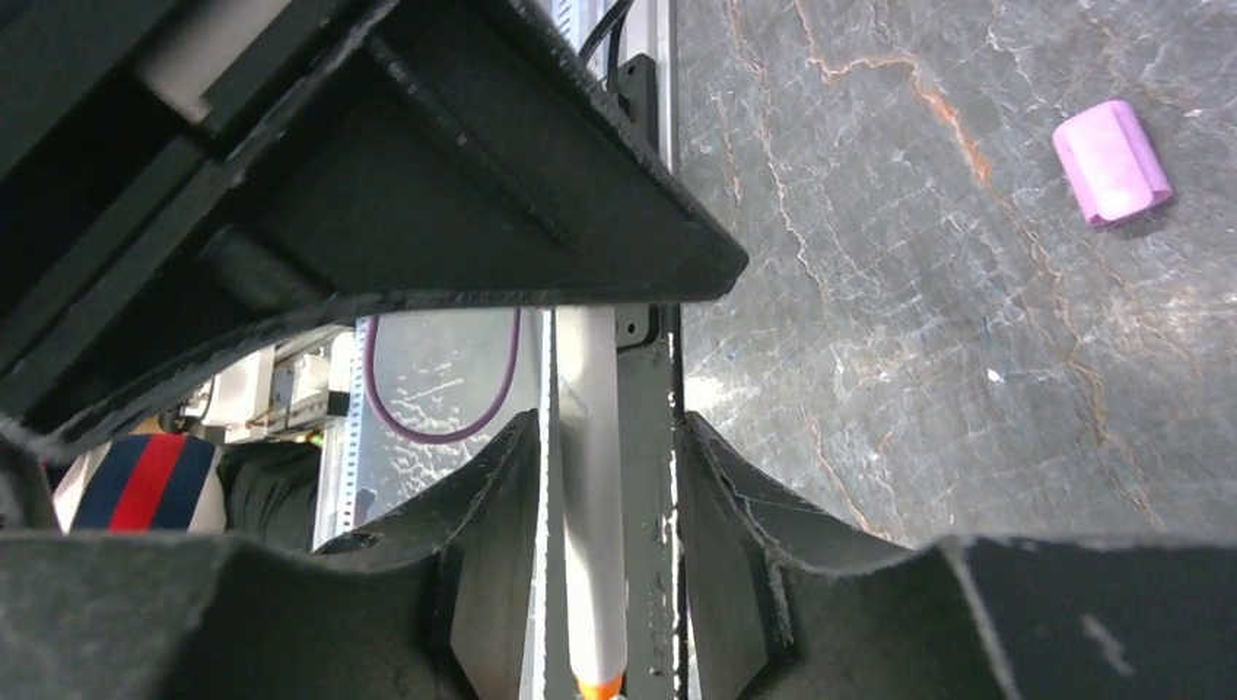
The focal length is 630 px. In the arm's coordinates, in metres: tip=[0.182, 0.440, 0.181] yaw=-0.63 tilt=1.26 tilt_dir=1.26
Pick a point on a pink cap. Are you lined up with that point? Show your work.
Pink cap: pixel (1119, 181)
Where the gripper would land, going straight down: (608, 422)
Gap right in the picture ≈ 0.092 m
Gap up in the picture ≈ 0.086 m
Picture right, in the arm's axes = (cos(yaw), sin(yaw)) = (cos(-0.63), sin(-0.63)) = (0.808, -0.589)
Picture up, in the arm's axes = (-sin(yaw), cos(yaw)) = (0.589, 0.808)
Move = gap right * picture right + gap up * picture up = 0.092 * (0.808, -0.589) + 0.086 * (0.589, 0.808) = (0.125, 0.015) m
Target = tip + move = (0.182, 0.440) + (0.125, 0.015) = (0.307, 0.455) m
Length of the move = sqrt(0.125^2 + 0.015^2) = 0.126 m
Lined up (within 0.02 m)? 0.126 >= 0.02, so no
